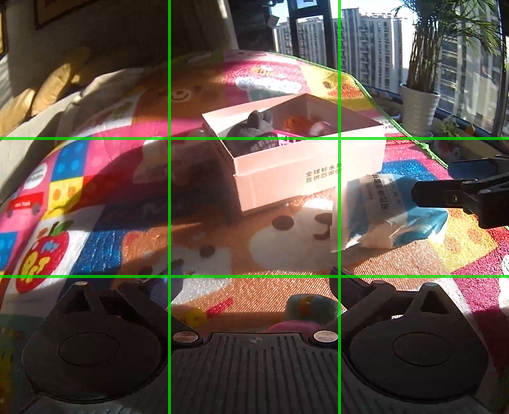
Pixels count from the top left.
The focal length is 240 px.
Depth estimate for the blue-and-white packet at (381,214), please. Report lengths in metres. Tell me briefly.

Estimated at 0.171 m.

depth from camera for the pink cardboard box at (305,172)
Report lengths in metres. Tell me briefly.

It's roughly 0.241 m from the lens.

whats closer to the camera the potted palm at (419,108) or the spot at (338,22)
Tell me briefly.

The nearer one is the potted palm at (419,108).

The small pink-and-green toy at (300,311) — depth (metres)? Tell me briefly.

Around 0.159 m.

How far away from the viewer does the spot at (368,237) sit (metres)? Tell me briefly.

Depth: 0.175 m.

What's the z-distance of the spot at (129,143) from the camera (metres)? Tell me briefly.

I'd estimate 0.390 m.

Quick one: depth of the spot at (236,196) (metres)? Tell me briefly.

It's about 0.241 m away.

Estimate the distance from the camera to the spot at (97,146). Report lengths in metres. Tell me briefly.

The spot at (97,146) sits about 0.379 m away.

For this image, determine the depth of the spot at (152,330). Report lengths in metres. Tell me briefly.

Its depth is about 0.065 m.

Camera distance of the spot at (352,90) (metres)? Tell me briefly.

Somewhere near 0.487 m.

